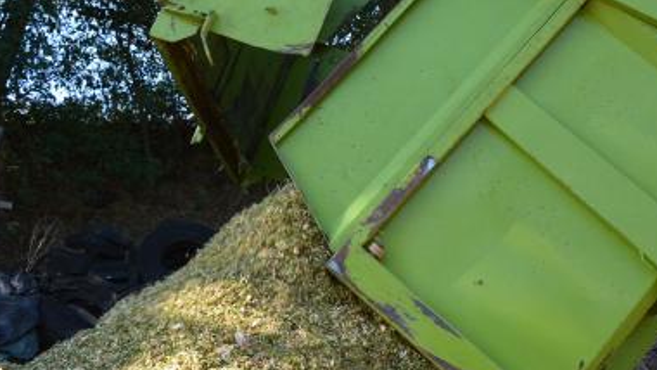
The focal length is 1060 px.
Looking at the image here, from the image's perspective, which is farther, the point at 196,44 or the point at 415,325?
the point at 196,44

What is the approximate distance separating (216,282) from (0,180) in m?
6.69

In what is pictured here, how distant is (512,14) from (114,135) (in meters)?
7.63

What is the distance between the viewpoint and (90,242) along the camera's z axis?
6094mm

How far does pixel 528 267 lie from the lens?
9.65 ft

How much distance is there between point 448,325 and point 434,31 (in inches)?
35.5

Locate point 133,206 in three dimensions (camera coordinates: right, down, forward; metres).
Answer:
(-1.90, 0.21, 10.51)

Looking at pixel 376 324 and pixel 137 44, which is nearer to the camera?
pixel 376 324

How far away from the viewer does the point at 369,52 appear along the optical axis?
10.6ft

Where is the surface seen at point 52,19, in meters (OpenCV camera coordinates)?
(-2.32, -1.40, 9.04)

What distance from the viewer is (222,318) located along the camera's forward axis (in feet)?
10.3

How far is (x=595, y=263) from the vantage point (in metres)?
2.92

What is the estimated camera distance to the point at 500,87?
9.97 feet

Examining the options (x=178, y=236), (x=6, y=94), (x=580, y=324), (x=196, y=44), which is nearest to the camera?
(x=580, y=324)

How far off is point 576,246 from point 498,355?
0.37m

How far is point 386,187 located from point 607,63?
2.44 ft

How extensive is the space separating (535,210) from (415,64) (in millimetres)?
581

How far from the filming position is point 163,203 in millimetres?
10657

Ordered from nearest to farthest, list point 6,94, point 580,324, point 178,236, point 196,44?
1. point 580,324
2. point 196,44
3. point 178,236
4. point 6,94

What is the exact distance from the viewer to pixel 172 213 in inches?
414

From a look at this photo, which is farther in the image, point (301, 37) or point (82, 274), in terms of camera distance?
point (82, 274)

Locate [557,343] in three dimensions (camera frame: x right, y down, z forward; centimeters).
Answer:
(63, 44, 290)

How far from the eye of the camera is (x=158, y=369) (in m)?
2.97
